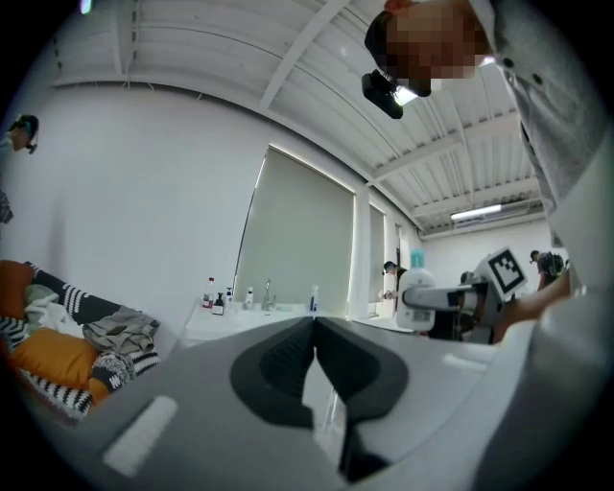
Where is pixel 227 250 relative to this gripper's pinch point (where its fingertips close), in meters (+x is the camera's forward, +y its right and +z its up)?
(0.912, -0.630, 0.012)

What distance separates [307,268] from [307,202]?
30.58 inches

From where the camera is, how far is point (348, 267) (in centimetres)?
201.4

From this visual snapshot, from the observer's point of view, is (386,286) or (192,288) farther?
(386,286)

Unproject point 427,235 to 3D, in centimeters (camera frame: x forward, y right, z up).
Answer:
(358.0, 348.6, 29.4)

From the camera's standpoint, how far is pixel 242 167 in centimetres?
115.3

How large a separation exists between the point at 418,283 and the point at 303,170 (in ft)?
6.149

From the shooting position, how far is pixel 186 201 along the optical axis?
86.3 centimetres

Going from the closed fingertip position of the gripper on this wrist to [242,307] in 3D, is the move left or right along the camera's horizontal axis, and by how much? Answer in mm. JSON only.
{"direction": "left", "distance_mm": 501}

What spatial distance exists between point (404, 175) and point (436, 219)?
2.313 meters

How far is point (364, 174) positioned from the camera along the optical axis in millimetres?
2025

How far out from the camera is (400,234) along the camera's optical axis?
3281 mm

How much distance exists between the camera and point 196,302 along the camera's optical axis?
2.742ft

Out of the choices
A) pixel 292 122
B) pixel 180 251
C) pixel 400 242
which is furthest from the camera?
pixel 400 242

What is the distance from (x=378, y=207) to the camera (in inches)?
105.10

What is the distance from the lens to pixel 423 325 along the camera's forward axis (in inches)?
6.52

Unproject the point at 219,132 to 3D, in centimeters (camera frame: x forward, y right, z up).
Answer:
(102.4, -84.3, 105.8)

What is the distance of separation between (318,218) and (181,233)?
1.405 metres

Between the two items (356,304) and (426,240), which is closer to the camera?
(356,304)

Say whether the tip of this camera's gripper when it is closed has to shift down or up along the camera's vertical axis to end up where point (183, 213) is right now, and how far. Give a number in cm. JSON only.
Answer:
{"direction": "up", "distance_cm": 28.7}

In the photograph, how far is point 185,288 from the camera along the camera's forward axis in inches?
31.72

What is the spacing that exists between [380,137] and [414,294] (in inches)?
85.42

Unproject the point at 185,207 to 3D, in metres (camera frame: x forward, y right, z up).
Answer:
(0.858, -0.908, 0.278)

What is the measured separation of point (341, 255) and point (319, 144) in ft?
4.841

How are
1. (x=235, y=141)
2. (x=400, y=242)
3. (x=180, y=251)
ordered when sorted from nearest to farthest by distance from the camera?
(x=180, y=251) < (x=235, y=141) < (x=400, y=242)

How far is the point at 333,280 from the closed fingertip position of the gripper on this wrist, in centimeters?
177.5

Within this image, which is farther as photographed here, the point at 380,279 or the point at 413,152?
the point at 380,279
